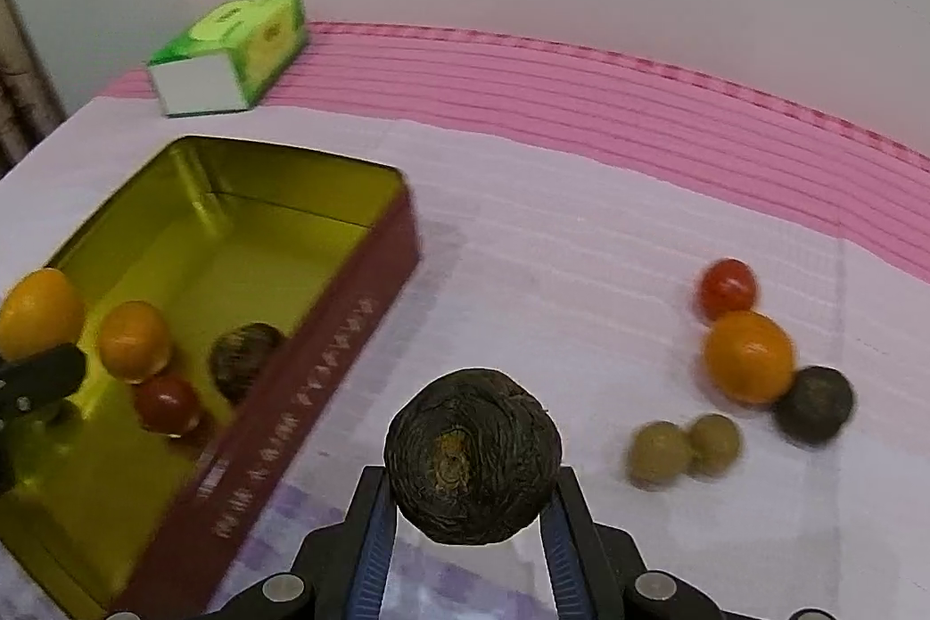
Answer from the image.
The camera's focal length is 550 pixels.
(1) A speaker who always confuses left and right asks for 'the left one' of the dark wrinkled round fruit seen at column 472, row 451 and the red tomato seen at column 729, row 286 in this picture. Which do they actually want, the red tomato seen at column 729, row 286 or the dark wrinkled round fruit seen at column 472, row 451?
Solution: The red tomato.
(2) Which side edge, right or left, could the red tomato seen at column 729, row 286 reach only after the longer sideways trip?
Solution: Left.
